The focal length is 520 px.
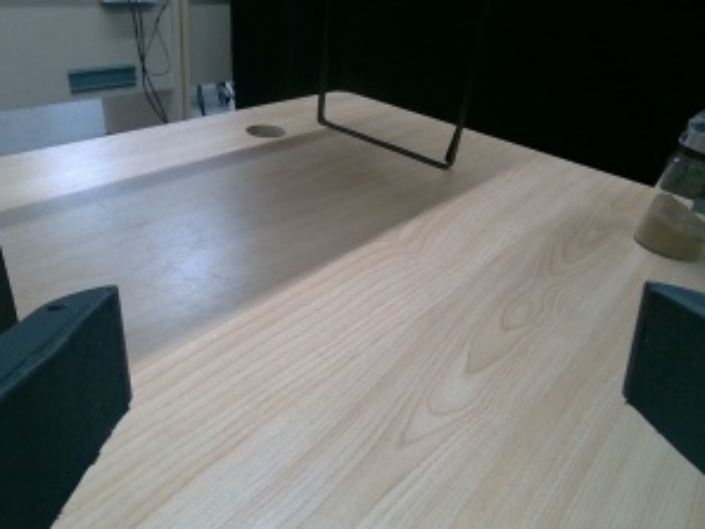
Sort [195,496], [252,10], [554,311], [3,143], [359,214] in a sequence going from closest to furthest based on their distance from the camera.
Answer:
[195,496] → [554,311] → [359,214] → [252,10] → [3,143]

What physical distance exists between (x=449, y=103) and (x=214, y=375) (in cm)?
119.5

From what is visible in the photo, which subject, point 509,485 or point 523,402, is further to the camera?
point 523,402

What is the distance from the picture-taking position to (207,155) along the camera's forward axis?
0.66m

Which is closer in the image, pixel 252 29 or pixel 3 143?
pixel 252 29

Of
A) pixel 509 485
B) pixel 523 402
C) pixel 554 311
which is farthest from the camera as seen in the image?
pixel 554 311

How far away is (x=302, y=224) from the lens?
526mm

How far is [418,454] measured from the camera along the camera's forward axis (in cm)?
29.8

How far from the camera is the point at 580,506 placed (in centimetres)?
28.3

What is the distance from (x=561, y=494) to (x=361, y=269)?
0.787ft

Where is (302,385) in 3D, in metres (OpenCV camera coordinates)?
(-0.032, 0.078, 0.331)

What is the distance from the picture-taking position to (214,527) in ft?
0.79

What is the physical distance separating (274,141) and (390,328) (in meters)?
0.43

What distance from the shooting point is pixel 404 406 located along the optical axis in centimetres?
32.8

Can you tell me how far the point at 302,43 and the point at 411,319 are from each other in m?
1.38

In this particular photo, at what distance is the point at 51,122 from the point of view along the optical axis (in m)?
2.16

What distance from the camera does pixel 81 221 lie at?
1.554 ft

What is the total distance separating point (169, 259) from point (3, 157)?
0.31 m

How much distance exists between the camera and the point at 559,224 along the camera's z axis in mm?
605

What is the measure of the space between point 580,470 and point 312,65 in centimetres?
149.2

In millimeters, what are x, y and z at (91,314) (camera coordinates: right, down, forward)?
(-40, 8, 76)

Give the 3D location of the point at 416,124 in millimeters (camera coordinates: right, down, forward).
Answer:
(108, -239, 896)

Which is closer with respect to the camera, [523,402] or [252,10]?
[523,402]
